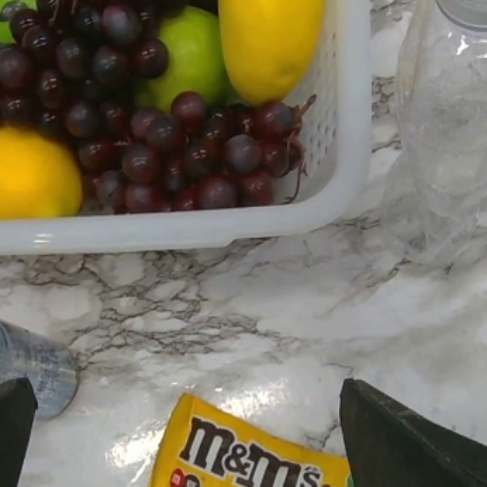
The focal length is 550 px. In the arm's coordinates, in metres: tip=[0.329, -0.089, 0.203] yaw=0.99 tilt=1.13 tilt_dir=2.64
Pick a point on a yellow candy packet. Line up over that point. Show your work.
Yellow candy packet: at (247, 477)
Spot straight below the gripper: (248, 430)
Offset right in the image ~ -0.001 m
Offset up in the image ~ -0.026 m
Image right, in the arm's axes = (cos(yaw), sin(yaw)) = (cos(0.99), sin(0.99)) = (0.549, 0.836)
Image up, in the arm's axes = (-sin(yaw), cos(yaw)) = (-0.836, 0.549)
Move = offset right * image right + offset up * image up = -0.001 * (0.549, 0.836) + (-0.026) * (-0.836, 0.549) = (0.021, -0.015) m
Goal = tip + move = (0.329, -0.089) + (0.021, -0.015) = (0.350, -0.104) m
Length of the move = sqrt(0.021**2 + (-0.015)**2) = 0.026 m
Lined up already (within 0.02 m)? 0.026 >= 0.02, so no
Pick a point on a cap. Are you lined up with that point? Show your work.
Cap: at (475, 3)
Spot straight below the gripper: (248, 430)
Offset right in the image ~ 0.084 m
Offset up in the image ~ 0.107 m
Image right, in the arm's axes = (cos(yaw), sin(yaw)) = (cos(0.99), sin(0.99)) = (0.549, 0.836)
Image up, in the arm's axes = (-sin(yaw), cos(yaw)) = (-0.836, 0.549)
Move = offset right * image right + offset up * image up = 0.084 * (0.549, 0.836) + 0.107 * (-0.836, 0.549) = (-0.043, 0.129) m
Goal = tip + move = (0.329, -0.089) + (-0.043, 0.129) = (0.286, 0.040) m
Length of the move = sqrt((-0.043)**2 + 0.129**2) = 0.136 m
Lined up (within 0.02 m)? 0.136 >= 0.02, so no
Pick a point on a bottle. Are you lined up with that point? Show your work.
Bottle: at (467, 118)
Spot straight below the gripper: (248, 430)
Offset right in the image ~ 0.090 m
Offset up in the image ~ 0.093 m
Image right, in the arm's axes = (cos(yaw), sin(yaw)) = (cos(0.99), sin(0.99)) = (0.549, 0.836)
Image up, in the arm's axes = (-sin(yaw), cos(yaw)) = (-0.836, 0.549)
Move = offset right * image right + offset up * image up = 0.090 * (0.549, 0.836) + 0.093 * (-0.836, 0.549) = (-0.028, 0.126) m
Goal = tip + move = (0.329, -0.089) + (-0.028, 0.126) = (0.301, 0.037) m
Length of the move = sqrt((-0.028)**2 + 0.126**2) = 0.129 m
Lined up (within 0.02 m)? 0.129 >= 0.02, so no
